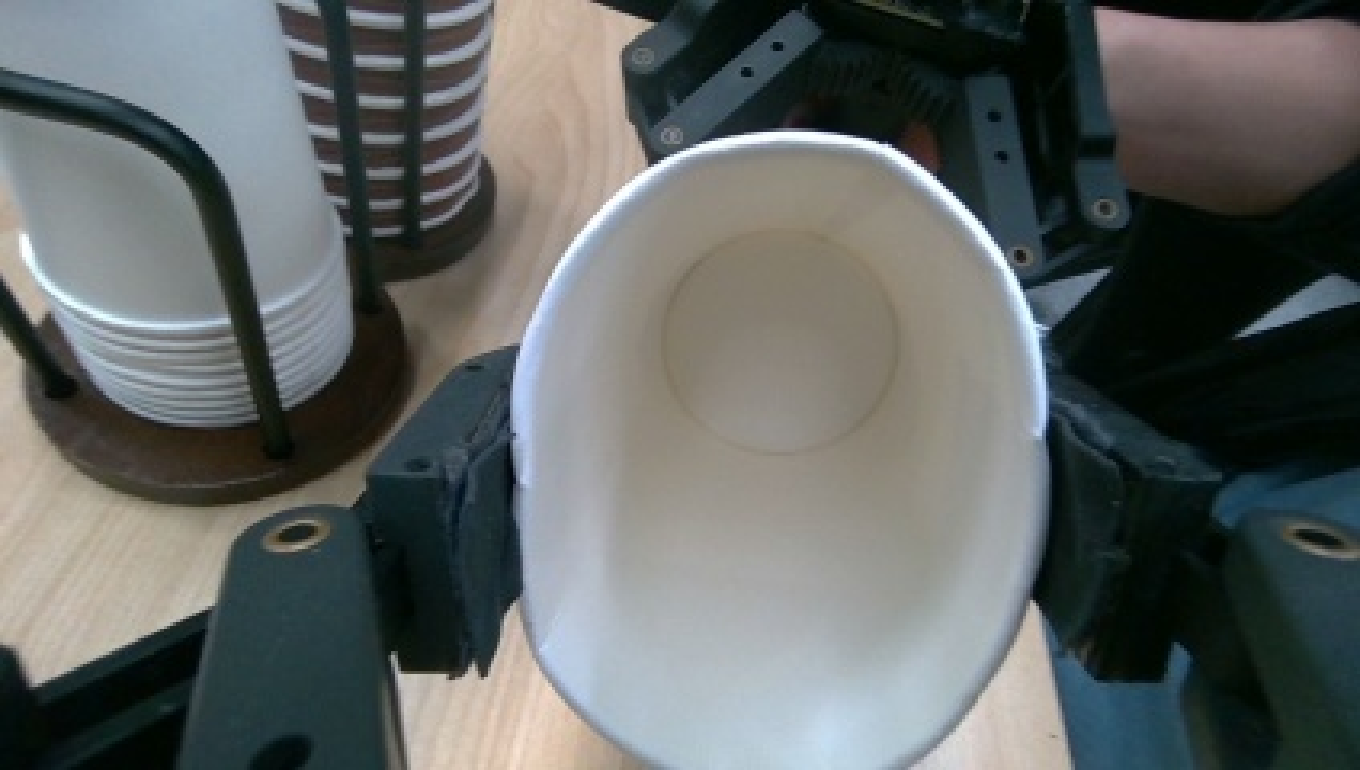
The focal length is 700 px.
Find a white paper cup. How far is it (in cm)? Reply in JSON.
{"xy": [781, 460], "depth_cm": 13.2}
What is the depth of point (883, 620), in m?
0.091
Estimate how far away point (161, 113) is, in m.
0.142
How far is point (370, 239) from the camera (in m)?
0.228
